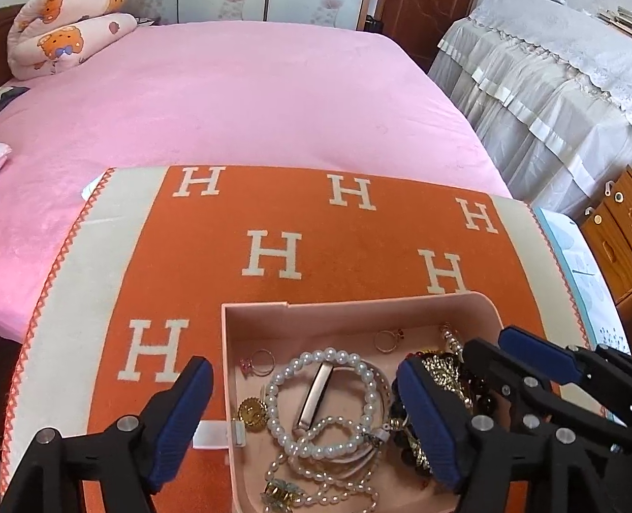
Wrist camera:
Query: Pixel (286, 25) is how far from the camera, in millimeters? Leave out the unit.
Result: 1295
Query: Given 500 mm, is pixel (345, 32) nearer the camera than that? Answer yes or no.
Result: no
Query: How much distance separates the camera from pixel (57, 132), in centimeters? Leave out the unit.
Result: 53.2
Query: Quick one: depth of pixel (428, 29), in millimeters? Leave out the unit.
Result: 2336
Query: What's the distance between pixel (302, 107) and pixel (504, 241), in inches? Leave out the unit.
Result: 21.4
